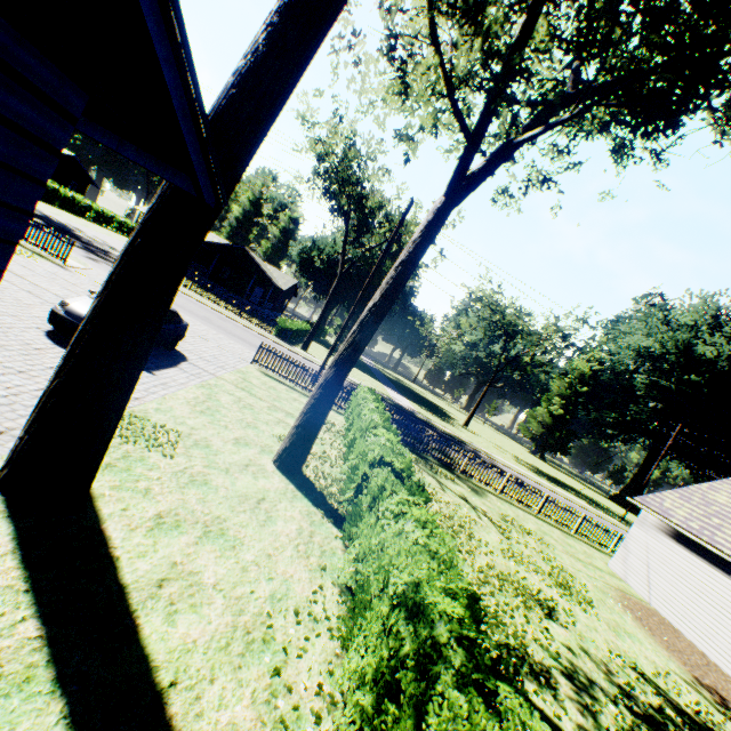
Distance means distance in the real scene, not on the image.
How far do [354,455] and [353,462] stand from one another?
17.4 inches

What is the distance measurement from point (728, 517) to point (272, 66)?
22.1 meters

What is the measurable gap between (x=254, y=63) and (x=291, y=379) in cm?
1532

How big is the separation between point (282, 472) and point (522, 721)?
708 centimetres

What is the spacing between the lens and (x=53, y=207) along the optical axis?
40875 mm

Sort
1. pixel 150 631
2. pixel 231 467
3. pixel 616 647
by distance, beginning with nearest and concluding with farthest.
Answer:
1. pixel 150 631
2. pixel 231 467
3. pixel 616 647

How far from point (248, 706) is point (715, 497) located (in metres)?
21.8

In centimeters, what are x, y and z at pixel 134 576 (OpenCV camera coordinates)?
(-285, 259, 450)

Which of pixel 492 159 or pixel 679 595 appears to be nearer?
pixel 492 159

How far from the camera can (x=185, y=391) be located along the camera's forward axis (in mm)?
10867

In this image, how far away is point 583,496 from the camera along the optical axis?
45.0m

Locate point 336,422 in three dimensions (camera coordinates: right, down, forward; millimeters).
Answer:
(-1327, 2577, 16656)

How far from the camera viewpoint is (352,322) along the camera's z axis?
7000 centimetres

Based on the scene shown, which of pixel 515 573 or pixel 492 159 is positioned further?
pixel 515 573

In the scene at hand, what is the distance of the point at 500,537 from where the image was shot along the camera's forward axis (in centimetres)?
1333

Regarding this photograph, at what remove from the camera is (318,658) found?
4750 millimetres

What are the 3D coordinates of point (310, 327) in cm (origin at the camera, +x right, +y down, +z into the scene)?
(-821, -567, 5419)

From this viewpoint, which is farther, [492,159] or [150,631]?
[492,159]

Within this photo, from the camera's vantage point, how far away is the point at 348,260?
55844 millimetres

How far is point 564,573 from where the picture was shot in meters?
12.9

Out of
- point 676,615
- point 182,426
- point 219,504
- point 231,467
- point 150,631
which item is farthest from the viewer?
point 676,615

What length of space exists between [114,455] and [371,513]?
4.68 m

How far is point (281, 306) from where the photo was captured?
5562cm
